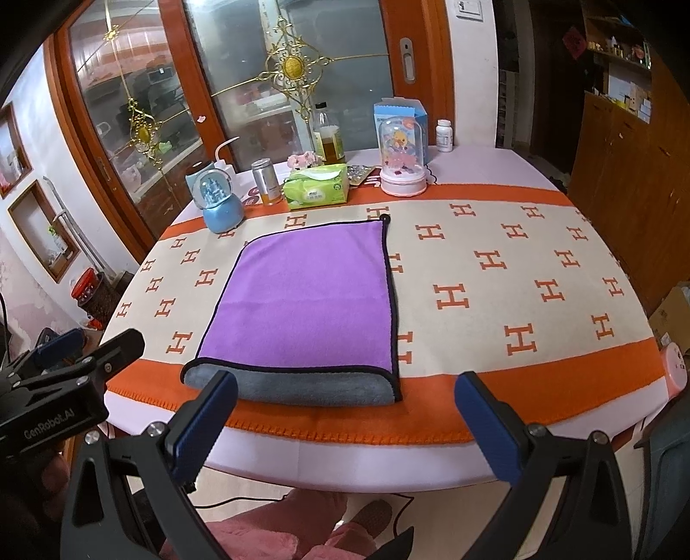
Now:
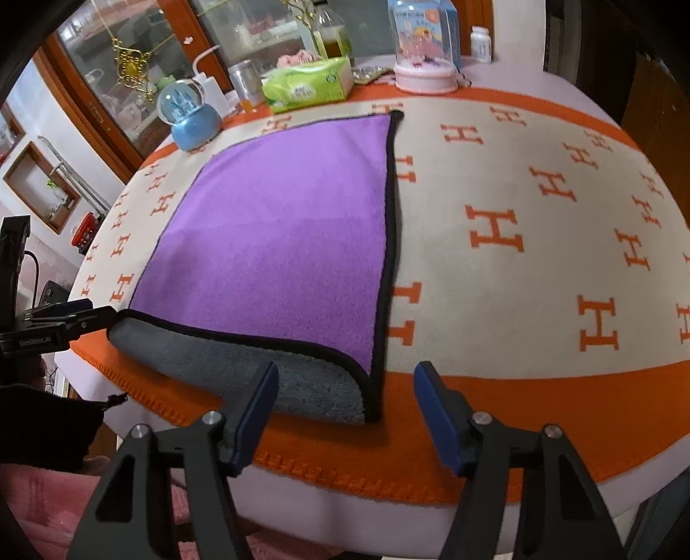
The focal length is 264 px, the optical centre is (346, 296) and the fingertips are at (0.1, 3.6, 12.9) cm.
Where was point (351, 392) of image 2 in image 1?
[386, 387]
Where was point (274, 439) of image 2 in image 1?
[341, 423]
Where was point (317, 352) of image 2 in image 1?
[365, 370]
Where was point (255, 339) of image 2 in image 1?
[325, 368]
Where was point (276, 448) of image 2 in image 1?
[343, 429]
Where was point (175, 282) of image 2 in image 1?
[248, 339]
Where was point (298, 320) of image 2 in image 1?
[349, 356]
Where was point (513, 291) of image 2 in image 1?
[463, 330]
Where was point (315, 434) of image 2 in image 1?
[367, 416]
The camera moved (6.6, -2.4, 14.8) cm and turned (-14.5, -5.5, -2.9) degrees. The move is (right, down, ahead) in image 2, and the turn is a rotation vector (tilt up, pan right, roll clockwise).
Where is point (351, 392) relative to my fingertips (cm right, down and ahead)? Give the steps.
In image 1: (386, 387)
Lens distortion: small
With the camera's turn undone = (386, 387) rotated by (14.5, 5.5, 2.9) degrees = (407, 320)
Parallax in y = 320 − 392 = -72 px
Pixels from centre = 320 − 296 = 24 px
Depth = (focal length × move down − pixels from centre × move ahead) ÷ parallax = (264 × (-2.4) − 24 × 14.8) ÷ (-72) = (-633.6 − 355.2) ÷ (-72) = -988.8 ÷ (-72) = 13.7 cm
Right of the camera ≈ 0.3 cm
Down from the camera ≈ 5.3 cm
Offset = (right, down, depth) − fingertips = (0.3, 5.3, 13.7) − (0.1, 3.6, 12.9) = (0.2, 1.7, 0.8) cm
Would the fingertips close on that exact spot? maybe
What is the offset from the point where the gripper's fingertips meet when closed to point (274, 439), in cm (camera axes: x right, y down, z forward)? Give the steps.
In image 1: (341, 423)
Lens distortion: noticeable, but triangulation still works here
With the camera's turn undone = (341, 423) rotated by (14.5, 5.5, 2.9) degrees = (362, 349)
Parallax in y = 349 − 439 = -90 px
Pixels from centre = 349 − 296 = 53 px
Depth = (focal length × move down − pixels from centre × move ahead) ÷ parallax = (264 × (-2.4) − 53 × 14.8) ÷ (-90) = (-633.6 − 784.4) ÷ (-90) = -1418 ÷ (-90) = 15.8 cm
Right of the camera ≈ -4.9 cm
Down from the camera ≈ 9.9 cm
Offset = (right, down, depth) − fingertips = (-4.9, 9.9, 15.8) − (0.1, 3.6, 12.9) = (-5.0, 6.3, 2.9) cm
Would the fingertips close on that exact spot? no
